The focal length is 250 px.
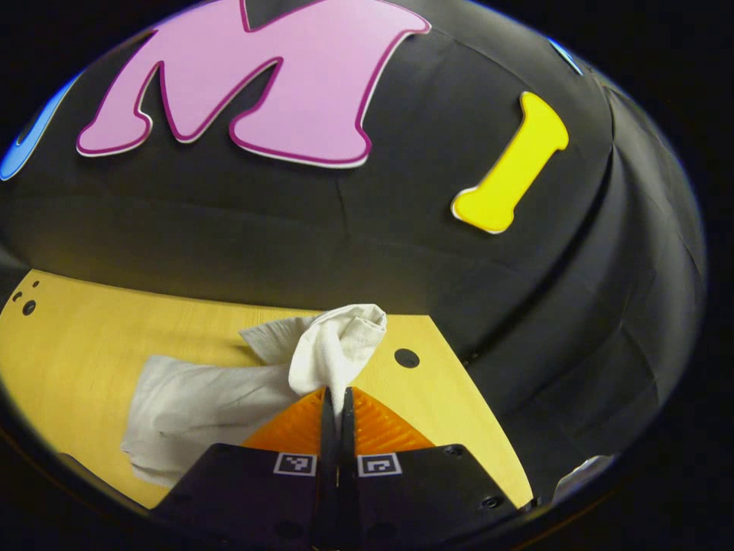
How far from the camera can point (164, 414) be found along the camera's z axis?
183mm

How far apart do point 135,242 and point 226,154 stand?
0.207 m

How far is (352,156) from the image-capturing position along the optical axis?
0.238 meters

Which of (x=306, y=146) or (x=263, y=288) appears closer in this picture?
(x=306, y=146)

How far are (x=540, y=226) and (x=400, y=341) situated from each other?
40.9 cm

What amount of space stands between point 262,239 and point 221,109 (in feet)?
0.638

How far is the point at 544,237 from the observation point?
1.444 feet

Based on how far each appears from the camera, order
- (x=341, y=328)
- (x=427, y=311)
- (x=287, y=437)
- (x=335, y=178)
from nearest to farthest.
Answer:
(x=287, y=437) → (x=341, y=328) → (x=335, y=178) → (x=427, y=311)

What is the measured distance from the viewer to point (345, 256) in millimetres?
362

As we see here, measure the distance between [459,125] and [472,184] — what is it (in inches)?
3.95

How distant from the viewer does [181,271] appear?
30.1 centimetres

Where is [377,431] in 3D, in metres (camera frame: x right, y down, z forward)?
(0.007, 0.075, 0.084)

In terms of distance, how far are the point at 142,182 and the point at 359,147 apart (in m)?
0.256

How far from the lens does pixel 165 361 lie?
9.91 inches

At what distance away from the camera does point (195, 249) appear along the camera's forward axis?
0.890ft

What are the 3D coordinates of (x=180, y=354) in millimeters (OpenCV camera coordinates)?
(-288, 141, 281)

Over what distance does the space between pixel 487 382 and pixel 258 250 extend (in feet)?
2.527

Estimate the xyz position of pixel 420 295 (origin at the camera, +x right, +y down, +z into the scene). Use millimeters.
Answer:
(110, 45, 495)

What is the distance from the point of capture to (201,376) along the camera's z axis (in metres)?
0.256

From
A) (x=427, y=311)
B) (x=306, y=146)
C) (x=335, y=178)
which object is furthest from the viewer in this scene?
(x=427, y=311)

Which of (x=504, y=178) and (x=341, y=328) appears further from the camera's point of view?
(x=504, y=178)

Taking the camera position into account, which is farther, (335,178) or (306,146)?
(335,178)

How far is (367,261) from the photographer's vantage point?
0.381m
